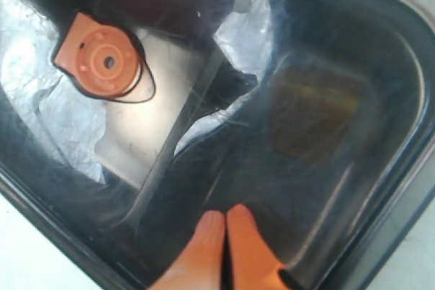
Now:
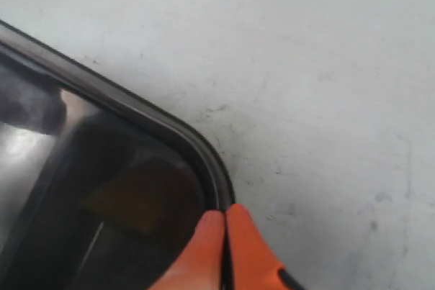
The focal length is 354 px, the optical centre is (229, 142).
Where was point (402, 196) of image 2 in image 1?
out of view
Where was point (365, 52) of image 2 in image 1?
out of view
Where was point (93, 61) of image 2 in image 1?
out of view
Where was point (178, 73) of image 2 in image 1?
out of view
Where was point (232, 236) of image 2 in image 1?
on the gripper
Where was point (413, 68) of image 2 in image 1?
out of view
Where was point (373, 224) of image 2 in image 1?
out of view
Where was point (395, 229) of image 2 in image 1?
out of view
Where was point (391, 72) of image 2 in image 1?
out of view
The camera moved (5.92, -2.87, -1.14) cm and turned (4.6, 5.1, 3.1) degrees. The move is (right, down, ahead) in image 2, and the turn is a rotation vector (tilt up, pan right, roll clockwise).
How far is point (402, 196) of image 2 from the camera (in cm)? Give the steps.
Same point in image 1: out of view, so can't triangulate
Depth by eye ≈ 17.2 cm
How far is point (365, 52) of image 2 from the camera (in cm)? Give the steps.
Same point in image 1: out of view, so can't triangulate
Depth by eye ≈ 18.2 cm
